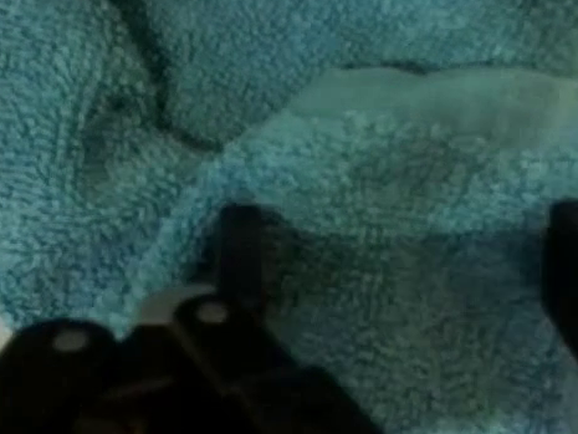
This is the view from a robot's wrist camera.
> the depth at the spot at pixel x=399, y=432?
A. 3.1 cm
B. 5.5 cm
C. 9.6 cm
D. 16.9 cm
D.
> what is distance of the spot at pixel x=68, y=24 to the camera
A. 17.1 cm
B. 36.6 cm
A.
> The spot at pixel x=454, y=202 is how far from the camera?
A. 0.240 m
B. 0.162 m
B.
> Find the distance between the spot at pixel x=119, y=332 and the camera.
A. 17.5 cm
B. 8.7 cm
A.
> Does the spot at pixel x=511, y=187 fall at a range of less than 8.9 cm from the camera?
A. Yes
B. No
B.
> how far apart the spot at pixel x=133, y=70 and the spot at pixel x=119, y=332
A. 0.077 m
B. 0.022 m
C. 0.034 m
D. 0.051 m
D.
